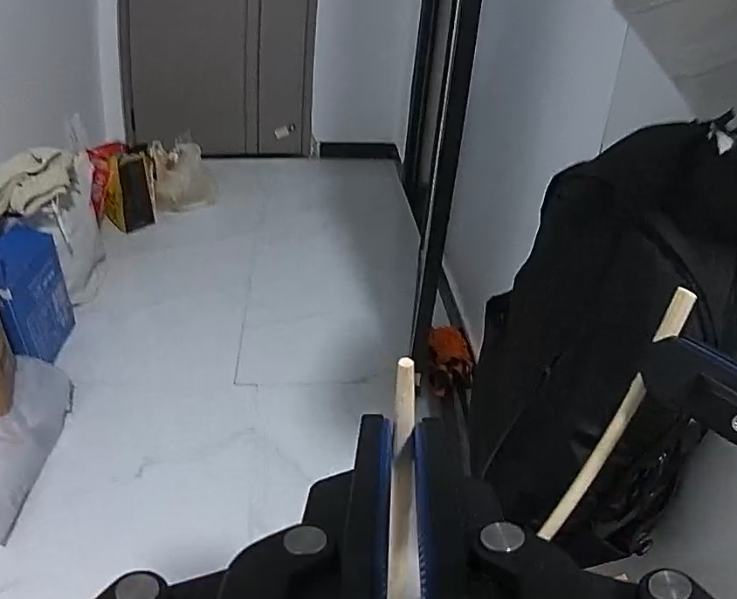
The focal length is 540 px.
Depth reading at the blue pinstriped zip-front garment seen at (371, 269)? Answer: I can't spot any blue pinstriped zip-front garment.
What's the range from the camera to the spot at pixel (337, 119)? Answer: 2.31m.
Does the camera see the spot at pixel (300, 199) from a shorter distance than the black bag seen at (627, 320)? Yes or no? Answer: No.
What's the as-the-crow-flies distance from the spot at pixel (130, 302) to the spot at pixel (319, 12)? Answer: 1.42m.
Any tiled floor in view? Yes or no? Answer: Yes.
